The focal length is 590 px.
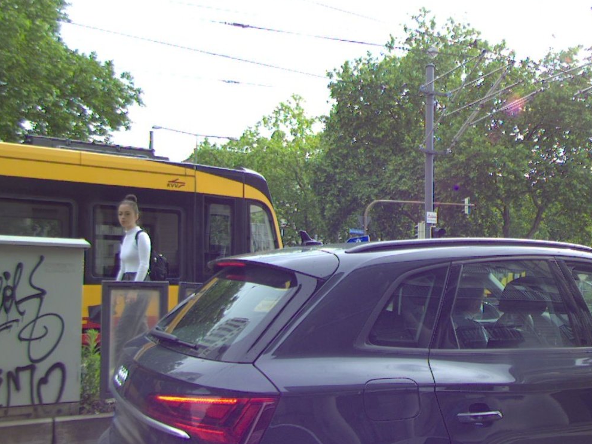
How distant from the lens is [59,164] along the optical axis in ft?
33.1

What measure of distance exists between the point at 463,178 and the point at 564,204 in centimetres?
873

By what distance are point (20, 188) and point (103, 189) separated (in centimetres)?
119

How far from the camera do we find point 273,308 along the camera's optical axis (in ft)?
7.03

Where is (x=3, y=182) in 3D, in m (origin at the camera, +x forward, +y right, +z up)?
(9.77, -4.39, 0.54)

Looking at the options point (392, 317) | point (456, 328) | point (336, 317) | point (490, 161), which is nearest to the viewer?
point (336, 317)

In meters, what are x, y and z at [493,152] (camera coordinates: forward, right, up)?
(34.83, 12.02, 4.09)

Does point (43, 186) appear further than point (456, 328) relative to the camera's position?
Yes

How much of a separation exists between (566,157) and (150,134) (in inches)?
961

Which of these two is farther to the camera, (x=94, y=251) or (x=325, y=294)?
(x=94, y=251)

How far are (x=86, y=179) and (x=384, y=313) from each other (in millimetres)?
8713

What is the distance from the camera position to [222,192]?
11.3 meters

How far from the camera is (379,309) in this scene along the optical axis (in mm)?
2387

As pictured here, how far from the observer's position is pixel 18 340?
440 centimetres

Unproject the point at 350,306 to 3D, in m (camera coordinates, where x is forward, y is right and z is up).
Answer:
(2.18, 0.21, -0.30)

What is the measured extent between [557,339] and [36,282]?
3567 millimetres

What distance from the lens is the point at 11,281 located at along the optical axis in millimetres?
4384

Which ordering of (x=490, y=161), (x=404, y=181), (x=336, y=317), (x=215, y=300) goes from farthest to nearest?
(x=404, y=181), (x=490, y=161), (x=215, y=300), (x=336, y=317)

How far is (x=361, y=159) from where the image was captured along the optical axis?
46.3 meters

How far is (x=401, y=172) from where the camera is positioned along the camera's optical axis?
42725 mm

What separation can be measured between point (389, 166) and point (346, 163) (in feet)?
23.1

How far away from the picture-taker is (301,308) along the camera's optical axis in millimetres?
2122

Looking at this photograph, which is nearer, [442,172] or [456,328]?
[456,328]
